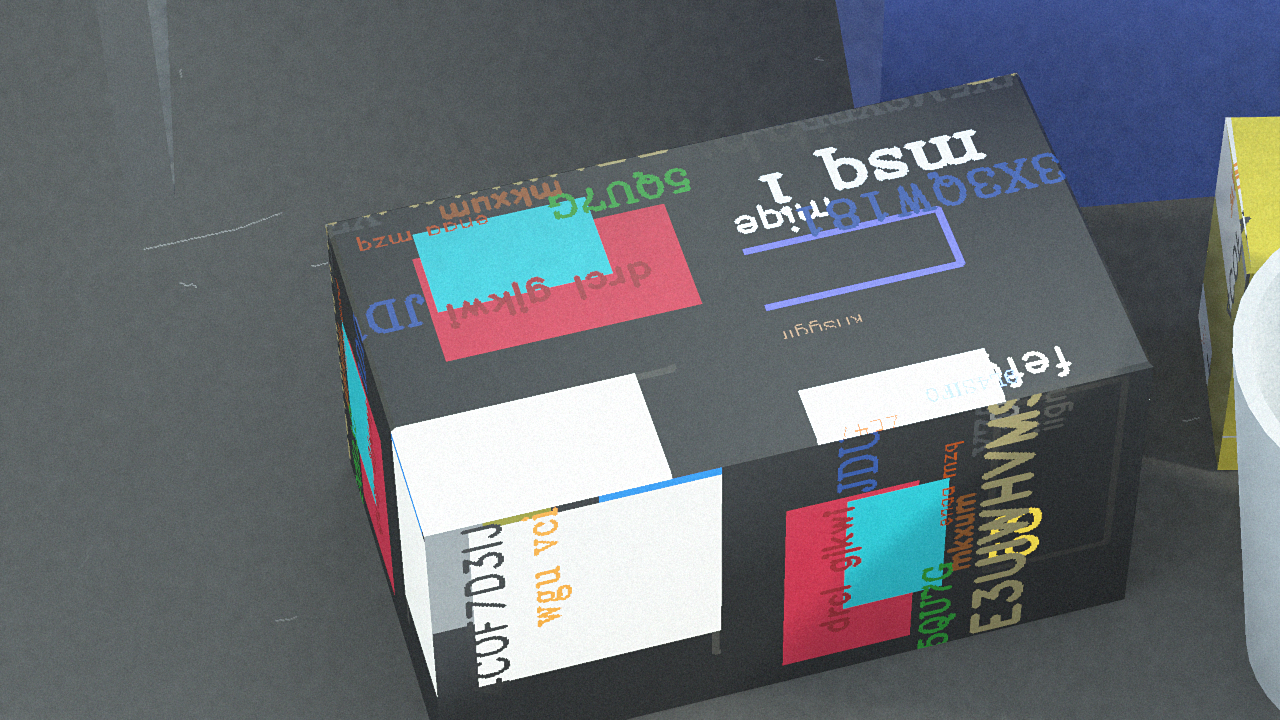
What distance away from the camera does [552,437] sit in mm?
727

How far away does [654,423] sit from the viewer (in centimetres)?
72.9

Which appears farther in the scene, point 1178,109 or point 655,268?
point 1178,109

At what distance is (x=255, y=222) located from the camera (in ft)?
2.78

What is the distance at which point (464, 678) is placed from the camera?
2.457 ft

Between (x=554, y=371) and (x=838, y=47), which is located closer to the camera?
(x=554, y=371)

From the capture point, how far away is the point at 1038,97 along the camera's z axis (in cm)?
82.2

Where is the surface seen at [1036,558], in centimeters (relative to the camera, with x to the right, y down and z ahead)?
(7.0, 3.5, 77.0)

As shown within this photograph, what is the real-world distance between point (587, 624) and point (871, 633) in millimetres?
56

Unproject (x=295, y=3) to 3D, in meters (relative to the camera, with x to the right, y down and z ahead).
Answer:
(-0.070, -0.072, 0.884)

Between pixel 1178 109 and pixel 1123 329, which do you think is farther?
pixel 1178 109

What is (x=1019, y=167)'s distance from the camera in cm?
76.4

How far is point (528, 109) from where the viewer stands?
2.839 feet

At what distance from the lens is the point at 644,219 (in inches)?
29.80

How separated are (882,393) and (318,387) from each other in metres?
0.14

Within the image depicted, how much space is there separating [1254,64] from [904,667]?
13.6cm

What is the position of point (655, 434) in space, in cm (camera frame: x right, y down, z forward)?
(0.3, 1.2, 72.7)

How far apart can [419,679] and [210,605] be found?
4.3cm

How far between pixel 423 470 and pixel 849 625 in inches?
3.57

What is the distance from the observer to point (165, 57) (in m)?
0.73

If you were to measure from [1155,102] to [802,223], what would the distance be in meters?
0.10
